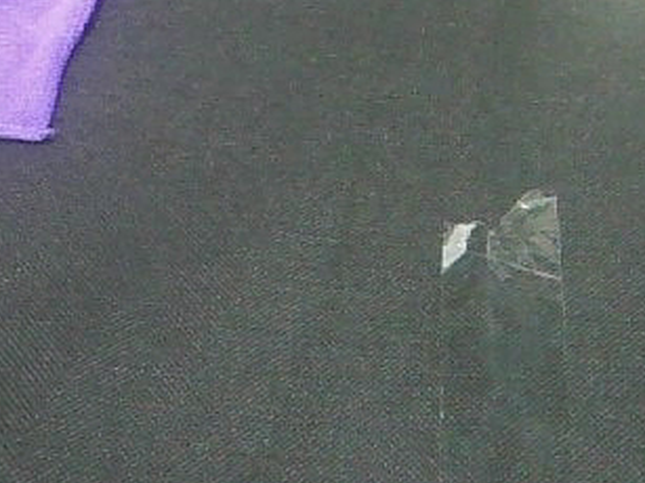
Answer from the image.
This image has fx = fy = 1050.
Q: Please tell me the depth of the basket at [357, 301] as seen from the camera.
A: No basket in view, so I can't say.
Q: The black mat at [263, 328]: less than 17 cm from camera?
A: no
